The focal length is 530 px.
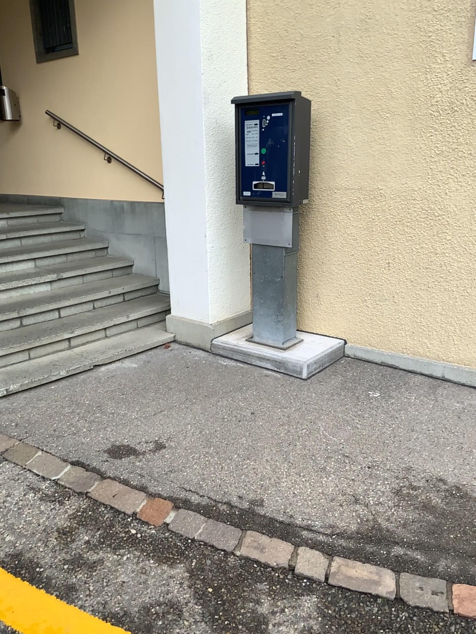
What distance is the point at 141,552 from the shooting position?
2.03 m

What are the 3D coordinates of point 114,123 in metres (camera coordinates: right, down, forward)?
(-1.10, -1.66, 4.70)

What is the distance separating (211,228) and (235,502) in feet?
6.75

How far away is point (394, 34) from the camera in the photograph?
319cm

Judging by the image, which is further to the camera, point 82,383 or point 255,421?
point 82,383

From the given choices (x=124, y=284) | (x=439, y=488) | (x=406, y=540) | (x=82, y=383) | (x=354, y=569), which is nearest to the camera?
(x=354, y=569)

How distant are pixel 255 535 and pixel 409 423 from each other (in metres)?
1.22

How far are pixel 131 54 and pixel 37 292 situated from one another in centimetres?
216

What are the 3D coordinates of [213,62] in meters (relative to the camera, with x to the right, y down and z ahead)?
(-0.16, -1.65, 3.50)

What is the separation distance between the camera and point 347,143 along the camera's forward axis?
3520 mm

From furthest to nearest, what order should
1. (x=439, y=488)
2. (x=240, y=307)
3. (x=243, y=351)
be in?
(x=240, y=307) → (x=243, y=351) → (x=439, y=488)

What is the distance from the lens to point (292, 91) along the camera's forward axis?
3588mm

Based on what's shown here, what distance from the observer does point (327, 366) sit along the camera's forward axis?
3643 mm

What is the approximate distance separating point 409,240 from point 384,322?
0.60m

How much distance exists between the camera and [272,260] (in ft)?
11.9

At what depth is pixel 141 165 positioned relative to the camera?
462cm

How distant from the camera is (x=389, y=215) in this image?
346cm

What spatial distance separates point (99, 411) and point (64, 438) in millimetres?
309

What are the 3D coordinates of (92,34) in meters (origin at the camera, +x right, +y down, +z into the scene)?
(-1.27, -2.42, 4.62)

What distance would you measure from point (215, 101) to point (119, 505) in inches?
104

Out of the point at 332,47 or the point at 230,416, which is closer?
the point at 230,416

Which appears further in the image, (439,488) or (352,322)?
(352,322)

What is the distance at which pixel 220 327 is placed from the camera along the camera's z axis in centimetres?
405
